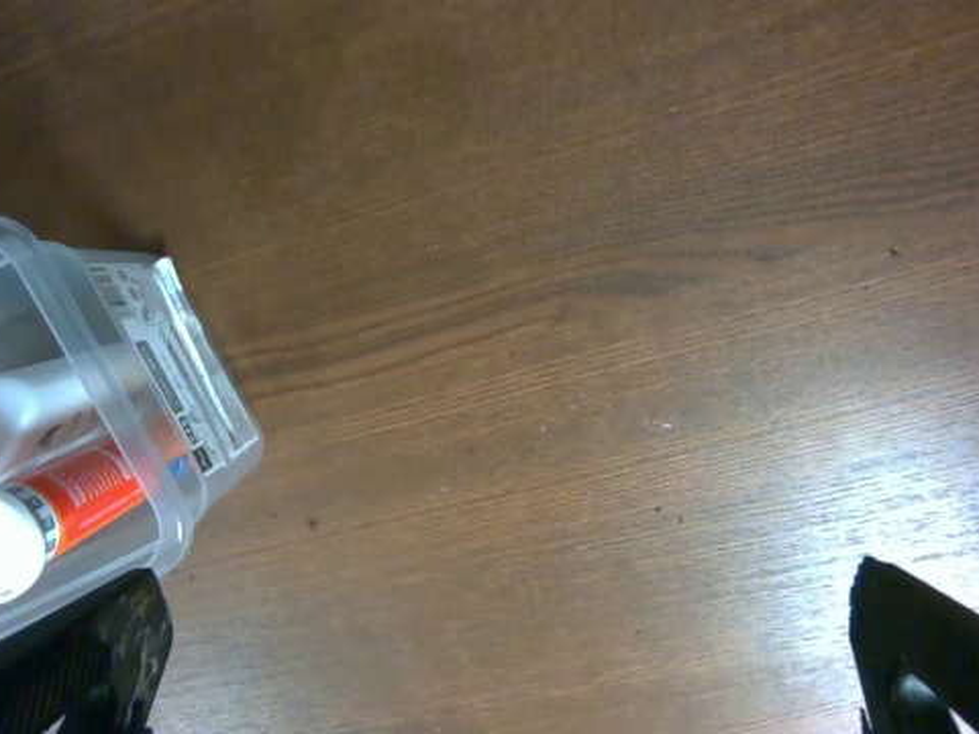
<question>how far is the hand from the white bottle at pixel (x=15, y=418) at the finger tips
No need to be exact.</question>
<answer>Distance is 20 centimetres.</answer>
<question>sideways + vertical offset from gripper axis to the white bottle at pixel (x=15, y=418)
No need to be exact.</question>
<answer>It's 16 centimetres left and 4 centimetres down in the gripper's frame.</answer>
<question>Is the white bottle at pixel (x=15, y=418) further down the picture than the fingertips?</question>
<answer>No.</answer>
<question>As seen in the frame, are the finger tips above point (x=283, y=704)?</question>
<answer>Yes.</answer>
